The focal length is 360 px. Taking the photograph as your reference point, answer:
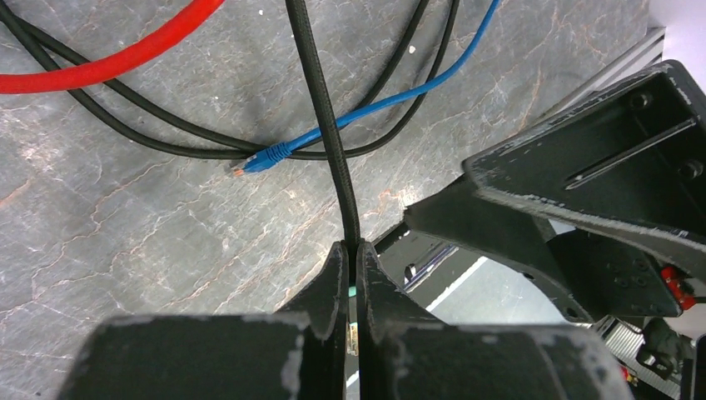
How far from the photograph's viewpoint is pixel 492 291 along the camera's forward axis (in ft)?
1.700

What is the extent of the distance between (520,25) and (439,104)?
0.458ft

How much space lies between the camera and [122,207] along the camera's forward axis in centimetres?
22.6

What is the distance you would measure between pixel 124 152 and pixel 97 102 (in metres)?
0.031

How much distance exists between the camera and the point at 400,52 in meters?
0.303

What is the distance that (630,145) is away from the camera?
0.132 metres

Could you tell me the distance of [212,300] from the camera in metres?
0.281

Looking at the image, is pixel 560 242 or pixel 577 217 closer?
pixel 577 217

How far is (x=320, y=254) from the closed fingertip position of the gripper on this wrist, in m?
0.183

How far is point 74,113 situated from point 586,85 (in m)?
0.578

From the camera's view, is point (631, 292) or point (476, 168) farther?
point (631, 292)

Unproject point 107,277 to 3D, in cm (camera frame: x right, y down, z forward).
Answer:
(-16.4, 5.0, 23.4)

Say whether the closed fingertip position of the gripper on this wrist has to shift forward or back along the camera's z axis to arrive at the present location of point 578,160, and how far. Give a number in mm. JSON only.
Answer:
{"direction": "back", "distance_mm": 21}

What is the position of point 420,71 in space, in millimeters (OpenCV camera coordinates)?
(56, -119, 328)

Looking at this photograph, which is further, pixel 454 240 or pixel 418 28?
pixel 418 28

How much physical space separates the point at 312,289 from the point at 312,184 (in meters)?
0.214

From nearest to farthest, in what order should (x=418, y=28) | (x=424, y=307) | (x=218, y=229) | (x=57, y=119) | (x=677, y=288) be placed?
1. (x=677, y=288)
2. (x=57, y=119)
3. (x=218, y=229)
4. (x=418, y=28)
5. (x=424, y=307)

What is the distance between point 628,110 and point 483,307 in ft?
1.425

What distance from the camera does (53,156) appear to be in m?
0.199

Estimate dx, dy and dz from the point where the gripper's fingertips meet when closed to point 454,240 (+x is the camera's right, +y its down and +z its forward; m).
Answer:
(0.052, 0.002, 0.038)

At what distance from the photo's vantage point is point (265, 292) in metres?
0.306

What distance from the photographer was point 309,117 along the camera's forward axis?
280 millimetres

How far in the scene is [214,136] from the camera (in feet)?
0.791

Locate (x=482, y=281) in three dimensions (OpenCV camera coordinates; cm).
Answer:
(16.9, 10.9, 49.3)

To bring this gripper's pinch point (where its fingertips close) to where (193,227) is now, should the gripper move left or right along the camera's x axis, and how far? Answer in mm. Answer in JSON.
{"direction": "left", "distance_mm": 115}

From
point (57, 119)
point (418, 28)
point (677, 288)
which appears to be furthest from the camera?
point (418, 28)

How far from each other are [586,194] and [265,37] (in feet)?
0.707
